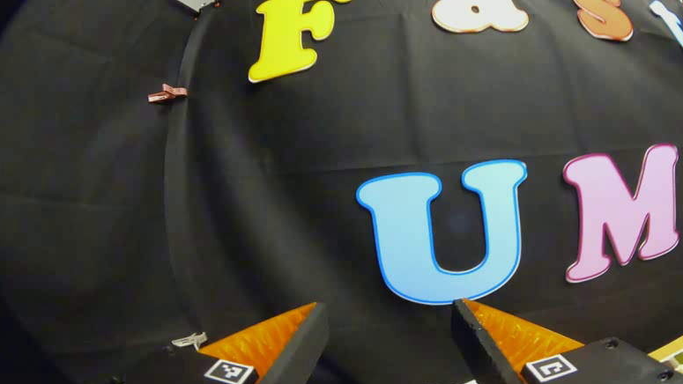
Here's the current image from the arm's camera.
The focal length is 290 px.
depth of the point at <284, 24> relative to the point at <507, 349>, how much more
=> Around 0.535 m
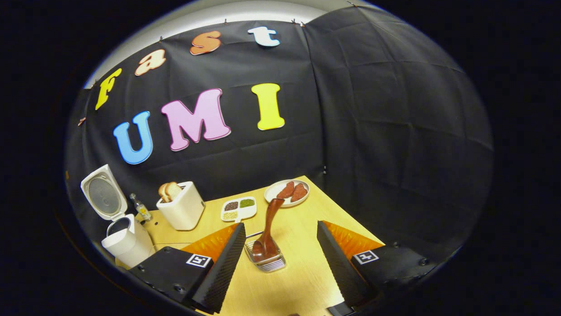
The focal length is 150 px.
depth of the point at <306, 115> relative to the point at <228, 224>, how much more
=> Around 0.380 m
